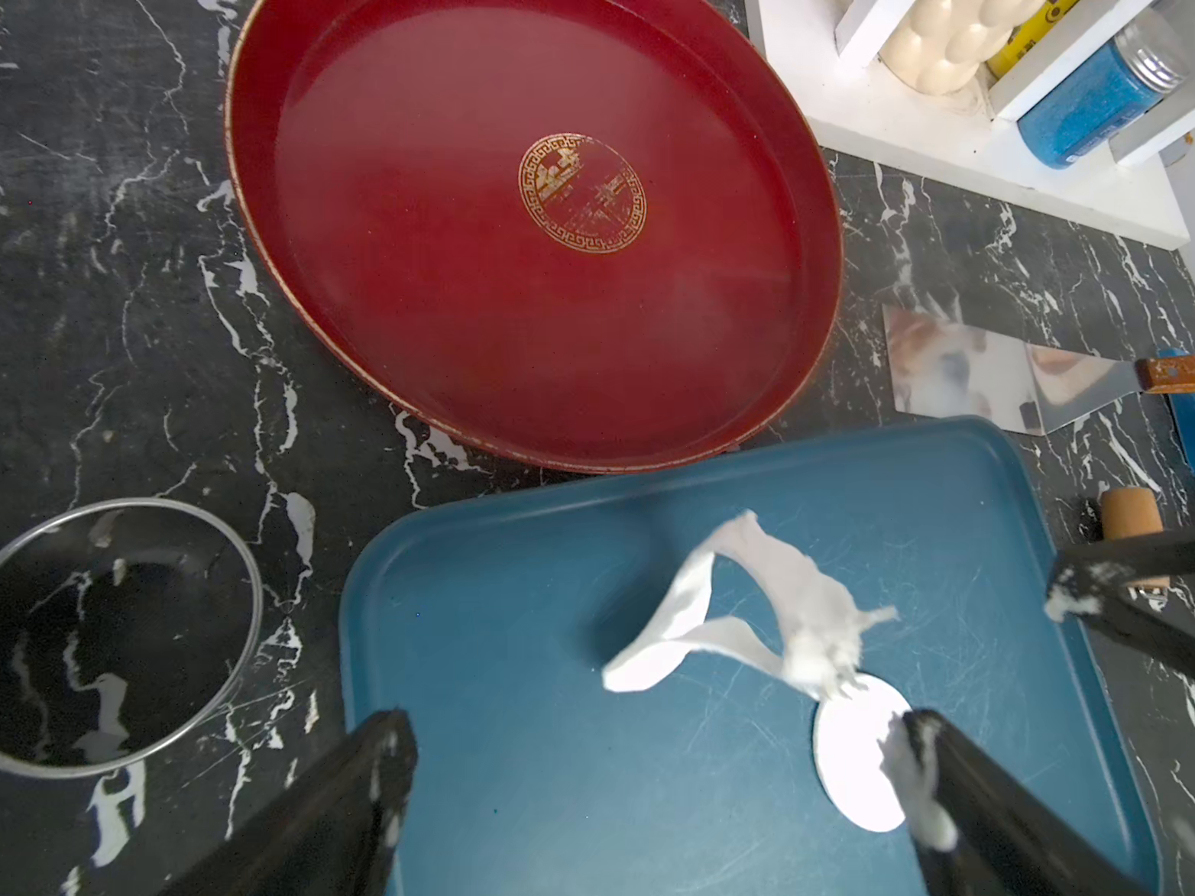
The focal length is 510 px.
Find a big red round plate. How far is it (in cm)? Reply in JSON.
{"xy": [533, 189], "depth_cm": 27.0}
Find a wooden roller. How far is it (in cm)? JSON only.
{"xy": [1129, 507], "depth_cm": 34.0}
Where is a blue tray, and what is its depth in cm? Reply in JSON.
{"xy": [590, 800], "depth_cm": 20.5}
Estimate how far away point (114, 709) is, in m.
0.168
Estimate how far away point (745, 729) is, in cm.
23.2
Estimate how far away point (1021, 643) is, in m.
0.300
